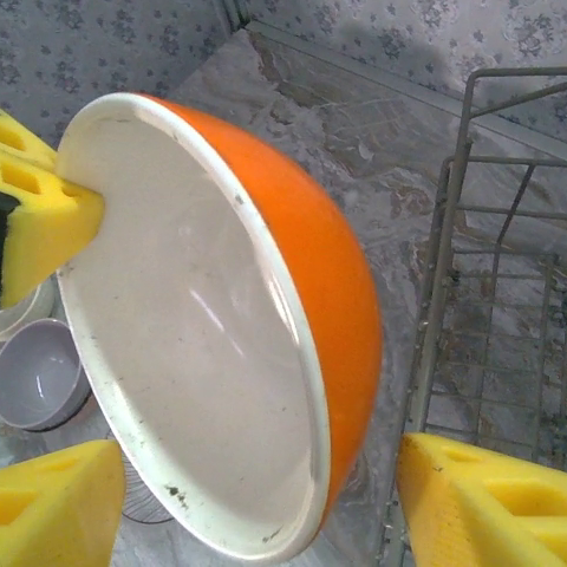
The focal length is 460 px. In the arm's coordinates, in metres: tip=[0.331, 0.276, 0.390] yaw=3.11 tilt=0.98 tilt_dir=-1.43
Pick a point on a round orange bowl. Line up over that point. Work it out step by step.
Round orange bowl: at (221, 300)
Spot straight below the gripper: (293, 478)
Error right in the image ≈ -0.023 m
Error up in the image ≈ 0.059 m
Image right, in the arm's axes = (cos(yaw), sin(yaw)) = (cos(3.11), sin(3.11)) = (-1.000, 0.032)
Image up, in the arm's axes = (-sin(yaw), cos(yaw)) = (-0.032, -1.000)
Move = error right × image right + error up × image up = -0.023 × (-1.000, 0.032) + 0.059 × (-0.032, -1.000) = (0.021, -0.060) m
Target = tip + move = (0.331, 0.276) + (0.021, -0.060) = (0.352, 0.216) m
Distance to move = √(0.021² + (-0.060)²) = 0.064 m
Lined up before the move (within 0.02 m)? 0.064 ≥ 0.02, so no
